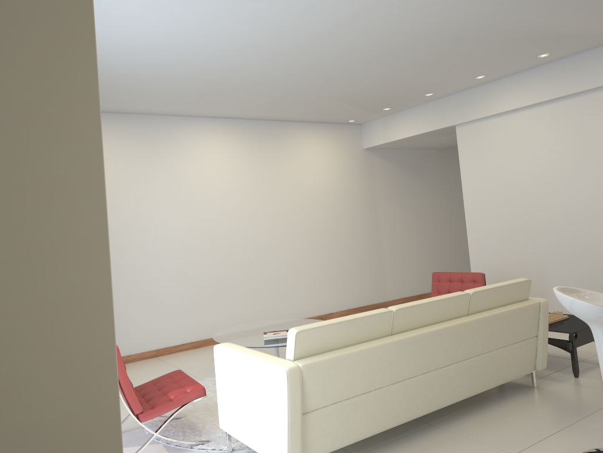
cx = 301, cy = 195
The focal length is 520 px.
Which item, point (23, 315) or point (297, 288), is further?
point (297, 288)

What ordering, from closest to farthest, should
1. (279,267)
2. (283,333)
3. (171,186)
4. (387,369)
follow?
(387,369) → (283,333) → (171,186) → (279,267)

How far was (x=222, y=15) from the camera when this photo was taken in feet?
13.3

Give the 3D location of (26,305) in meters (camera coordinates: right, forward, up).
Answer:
(-0.46, 0.87, -0.18)

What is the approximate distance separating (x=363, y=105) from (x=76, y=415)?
707cm

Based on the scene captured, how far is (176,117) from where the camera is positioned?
7.22 meters

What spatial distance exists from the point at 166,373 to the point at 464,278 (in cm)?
358

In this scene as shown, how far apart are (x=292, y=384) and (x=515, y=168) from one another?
4.99 meters

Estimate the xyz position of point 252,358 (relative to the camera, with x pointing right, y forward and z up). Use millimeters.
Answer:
(-298, 3202, -997)

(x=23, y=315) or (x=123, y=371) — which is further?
(x=123, y=371)

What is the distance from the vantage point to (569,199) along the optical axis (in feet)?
20.3

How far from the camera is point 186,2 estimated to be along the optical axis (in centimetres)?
377

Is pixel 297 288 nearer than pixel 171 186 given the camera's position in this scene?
No

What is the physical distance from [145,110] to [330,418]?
16.3 ft

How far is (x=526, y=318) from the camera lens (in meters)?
4.16

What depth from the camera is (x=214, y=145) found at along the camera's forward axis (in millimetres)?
7494

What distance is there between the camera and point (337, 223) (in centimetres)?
860

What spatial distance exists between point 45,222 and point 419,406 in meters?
3.23

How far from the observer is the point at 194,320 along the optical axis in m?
7.08

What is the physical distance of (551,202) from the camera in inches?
251

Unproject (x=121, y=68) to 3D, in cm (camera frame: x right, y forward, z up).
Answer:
(-175, 507, 124)

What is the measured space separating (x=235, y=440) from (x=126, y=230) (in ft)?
12.0

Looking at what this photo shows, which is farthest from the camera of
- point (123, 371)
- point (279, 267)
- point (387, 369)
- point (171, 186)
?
point (279, 267)
